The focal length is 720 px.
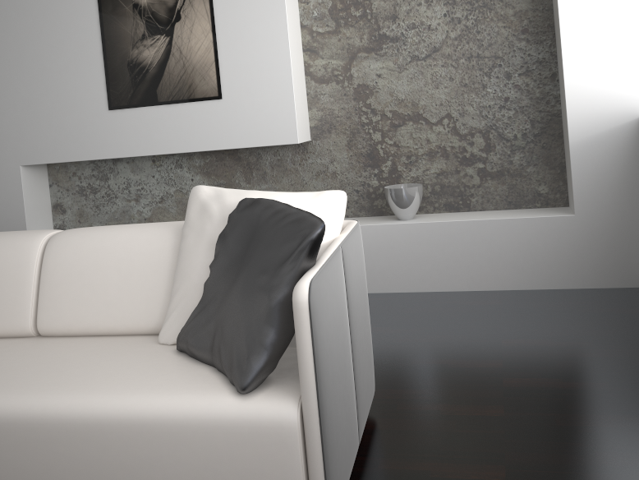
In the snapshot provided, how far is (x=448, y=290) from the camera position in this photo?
4.06 metres

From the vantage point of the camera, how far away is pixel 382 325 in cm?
357

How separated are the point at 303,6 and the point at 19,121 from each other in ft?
6.41

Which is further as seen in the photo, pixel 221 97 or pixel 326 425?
pixel 221 97

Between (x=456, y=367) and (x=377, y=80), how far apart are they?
1.90m

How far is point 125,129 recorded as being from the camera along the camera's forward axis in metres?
4.33

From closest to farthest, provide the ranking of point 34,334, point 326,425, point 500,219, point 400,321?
point 326,425, point 34,334, point 400,321, point 500,219

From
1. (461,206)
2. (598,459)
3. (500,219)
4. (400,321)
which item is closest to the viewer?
(598,459)

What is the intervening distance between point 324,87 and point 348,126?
0.28m

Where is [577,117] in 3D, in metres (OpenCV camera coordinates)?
(1.33, -0.63, 3.72)

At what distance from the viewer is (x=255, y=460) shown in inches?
71.5

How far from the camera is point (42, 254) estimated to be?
2.58m

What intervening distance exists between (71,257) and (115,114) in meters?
2.02

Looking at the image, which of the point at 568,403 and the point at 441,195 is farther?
the point at 441,195

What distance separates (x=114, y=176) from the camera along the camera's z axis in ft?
15.5

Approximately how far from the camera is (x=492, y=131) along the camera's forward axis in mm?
4101

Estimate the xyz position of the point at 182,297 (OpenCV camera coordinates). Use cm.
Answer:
(-43, 18, 232)

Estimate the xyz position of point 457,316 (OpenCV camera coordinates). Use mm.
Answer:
(665, 362, 3599)

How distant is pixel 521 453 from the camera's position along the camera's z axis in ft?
7.40

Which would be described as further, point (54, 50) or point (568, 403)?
point (54, 50)

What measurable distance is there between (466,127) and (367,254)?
919mm

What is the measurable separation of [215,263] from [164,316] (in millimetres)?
341

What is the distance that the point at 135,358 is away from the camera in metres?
2.19
